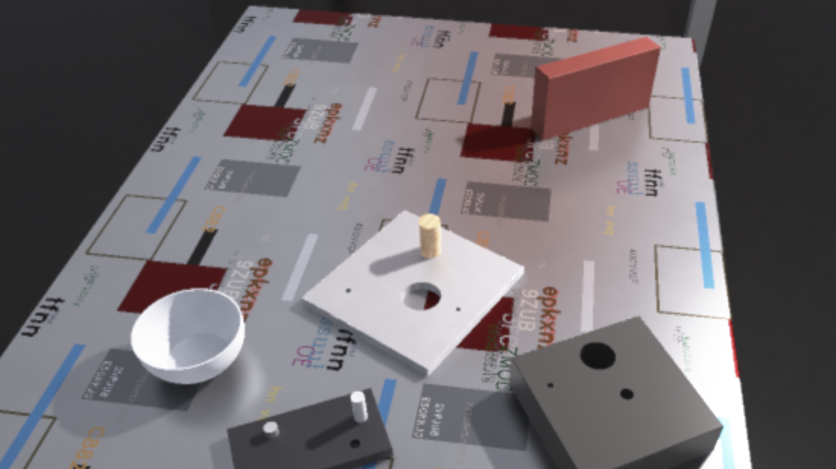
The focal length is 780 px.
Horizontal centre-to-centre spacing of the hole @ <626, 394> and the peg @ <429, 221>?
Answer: 24.8 centimeters
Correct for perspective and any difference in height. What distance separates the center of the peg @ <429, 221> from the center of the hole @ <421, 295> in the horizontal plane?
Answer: 6.0 centimeters
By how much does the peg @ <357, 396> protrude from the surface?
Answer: 2.8 centimeters
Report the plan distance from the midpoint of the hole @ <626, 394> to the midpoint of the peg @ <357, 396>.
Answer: 21.0 centimeters
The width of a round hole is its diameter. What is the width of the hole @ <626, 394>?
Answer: 1.1 centimeters
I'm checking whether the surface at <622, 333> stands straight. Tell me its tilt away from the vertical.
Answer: 90 deg
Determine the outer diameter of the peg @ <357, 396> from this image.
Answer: 1.0 centimeters
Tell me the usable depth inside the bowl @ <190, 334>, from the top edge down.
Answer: 3.8 centimeters
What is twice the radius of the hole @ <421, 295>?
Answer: 3.6 centimeters
